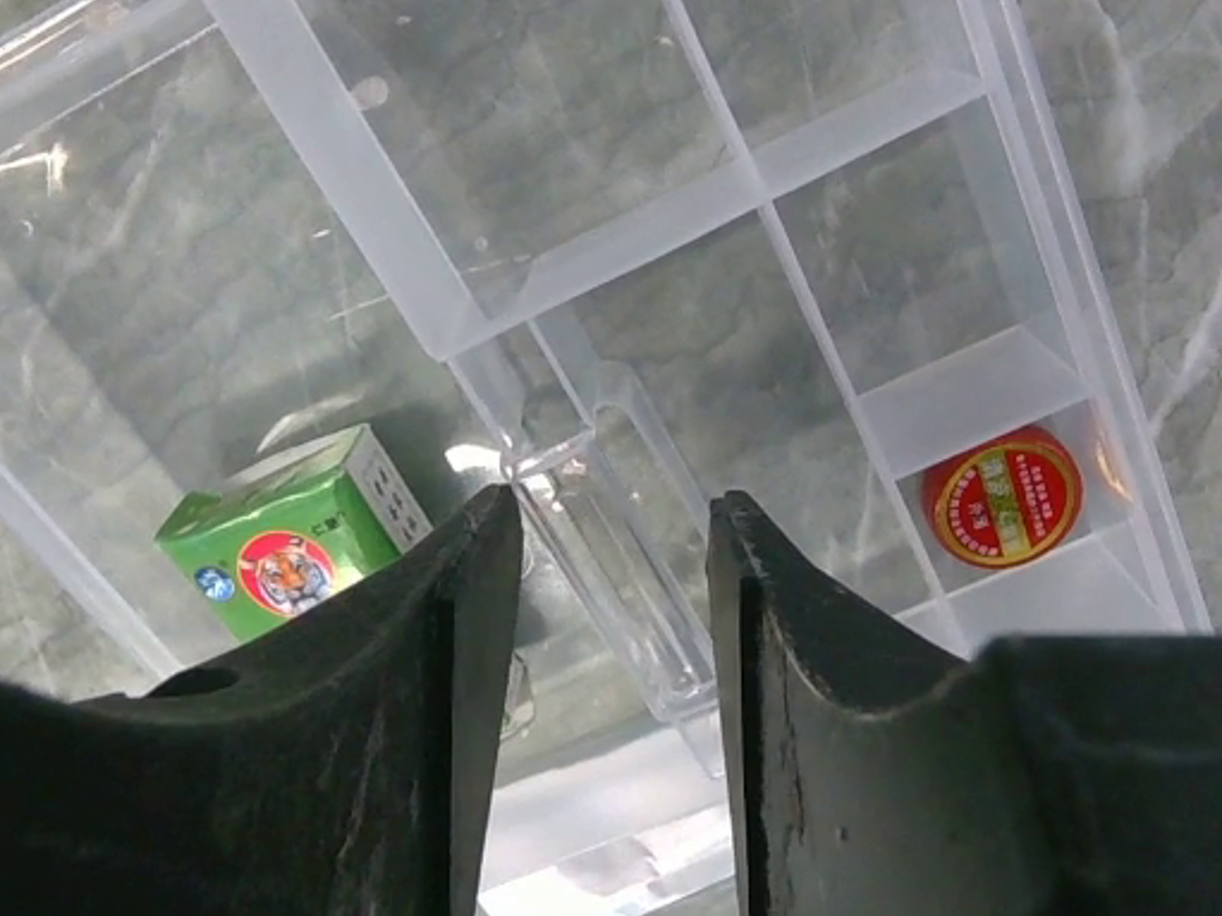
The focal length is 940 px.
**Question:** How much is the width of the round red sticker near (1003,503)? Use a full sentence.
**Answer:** The width across the round red sticker near (1003,503) works out to 25 mm.

